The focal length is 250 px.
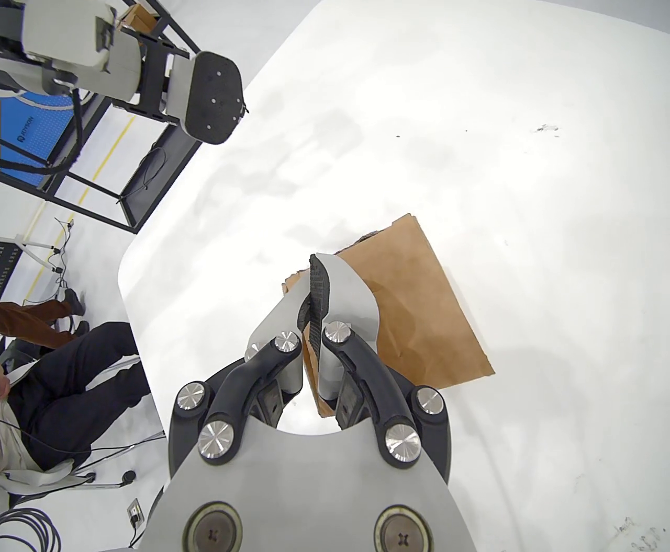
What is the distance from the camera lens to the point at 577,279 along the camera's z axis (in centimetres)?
14.6

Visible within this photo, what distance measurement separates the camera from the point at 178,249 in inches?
13.80

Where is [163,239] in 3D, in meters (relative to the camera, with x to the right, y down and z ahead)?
(-0.232, -0.043, 0.376)

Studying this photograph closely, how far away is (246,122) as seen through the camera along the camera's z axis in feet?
1.19

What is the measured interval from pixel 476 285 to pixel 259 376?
6.51 inches

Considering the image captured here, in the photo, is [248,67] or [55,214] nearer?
[248,67]

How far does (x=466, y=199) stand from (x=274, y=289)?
192mm

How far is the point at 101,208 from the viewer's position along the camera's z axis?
177.4 cm

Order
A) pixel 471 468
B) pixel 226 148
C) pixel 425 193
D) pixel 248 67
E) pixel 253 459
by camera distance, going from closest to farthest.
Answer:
pixel 253 459, pixel 471 468, pixel 425 193, pixel 226 148, pixel 248 67

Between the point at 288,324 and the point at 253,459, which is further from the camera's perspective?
the point at 288,324

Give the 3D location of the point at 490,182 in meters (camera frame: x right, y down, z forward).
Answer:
(0.134, -0.067, 0.186)

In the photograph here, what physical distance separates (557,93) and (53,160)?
1427 millimetres

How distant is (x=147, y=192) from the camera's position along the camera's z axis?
115.1cm

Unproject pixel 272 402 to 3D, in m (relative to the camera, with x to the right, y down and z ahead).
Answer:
(-0.015, 0.043, 0.080)

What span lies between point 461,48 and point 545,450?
0.34m

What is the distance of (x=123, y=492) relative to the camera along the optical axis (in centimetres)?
120.5

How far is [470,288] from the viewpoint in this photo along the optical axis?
0.575ft

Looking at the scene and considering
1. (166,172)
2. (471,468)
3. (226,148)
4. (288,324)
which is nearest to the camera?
(288,324)

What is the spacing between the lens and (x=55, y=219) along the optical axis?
228.1cm

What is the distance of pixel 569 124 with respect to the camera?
0.17m

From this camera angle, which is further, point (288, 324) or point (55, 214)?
point (55, 214)

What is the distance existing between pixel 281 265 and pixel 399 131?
17.6 centimetres

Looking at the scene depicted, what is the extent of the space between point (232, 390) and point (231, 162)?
0.35 meters
